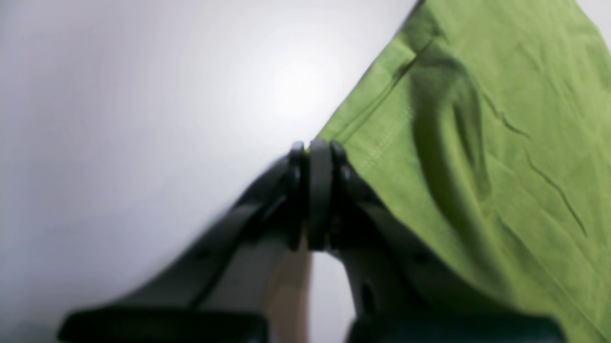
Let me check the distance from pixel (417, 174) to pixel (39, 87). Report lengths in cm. 16.9
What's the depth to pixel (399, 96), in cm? 14.5
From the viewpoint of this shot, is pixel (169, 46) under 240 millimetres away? Yes
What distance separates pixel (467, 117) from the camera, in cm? 15.9
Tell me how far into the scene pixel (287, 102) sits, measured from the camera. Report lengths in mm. 116
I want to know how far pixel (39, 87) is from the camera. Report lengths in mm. 86
